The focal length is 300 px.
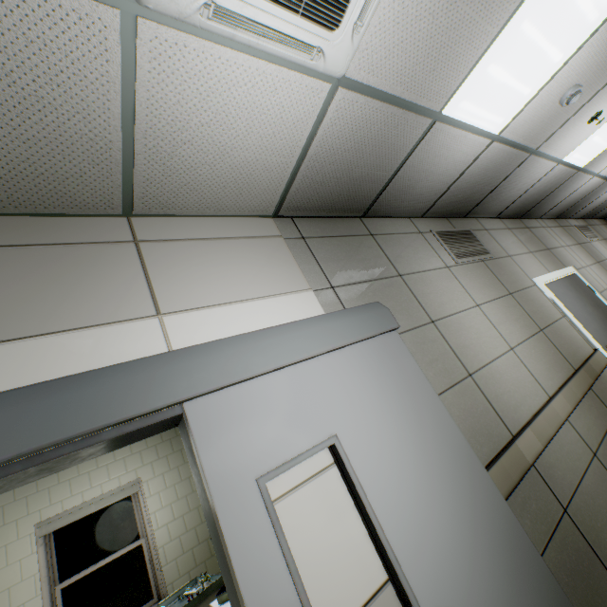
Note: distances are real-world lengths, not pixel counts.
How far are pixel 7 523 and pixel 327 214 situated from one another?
598 cm

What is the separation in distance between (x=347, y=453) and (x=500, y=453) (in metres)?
1.18

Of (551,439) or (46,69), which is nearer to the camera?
(46,69)

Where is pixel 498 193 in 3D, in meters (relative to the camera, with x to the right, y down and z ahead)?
(2.52, -1.43, 3.93)

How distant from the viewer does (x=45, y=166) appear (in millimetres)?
1366

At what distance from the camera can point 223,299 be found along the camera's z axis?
1759 millimetres

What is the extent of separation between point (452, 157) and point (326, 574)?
3.15 m

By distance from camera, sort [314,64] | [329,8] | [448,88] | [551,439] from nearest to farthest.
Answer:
[329,8] < [314,64] < [448,88] < [551,439]

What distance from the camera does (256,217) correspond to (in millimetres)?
2291

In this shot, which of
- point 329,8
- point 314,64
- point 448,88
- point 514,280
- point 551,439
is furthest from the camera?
point 514,280

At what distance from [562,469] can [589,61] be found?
322 cm

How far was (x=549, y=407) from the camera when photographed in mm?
2467

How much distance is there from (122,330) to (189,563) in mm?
5286

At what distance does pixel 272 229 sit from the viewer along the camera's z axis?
2.30 m

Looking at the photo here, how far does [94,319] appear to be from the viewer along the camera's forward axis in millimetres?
1396

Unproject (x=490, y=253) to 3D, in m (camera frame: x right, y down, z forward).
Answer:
(2.38, -0.63, 3.86)

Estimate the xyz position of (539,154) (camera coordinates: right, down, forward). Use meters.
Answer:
(2.75, -1.74, 3.54)

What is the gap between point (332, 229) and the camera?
2.64 m

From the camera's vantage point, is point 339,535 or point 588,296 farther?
point 588,296

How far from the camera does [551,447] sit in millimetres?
2283

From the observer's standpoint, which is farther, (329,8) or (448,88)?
(448,88)

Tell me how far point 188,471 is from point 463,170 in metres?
6.17

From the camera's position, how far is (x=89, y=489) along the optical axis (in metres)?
4.76
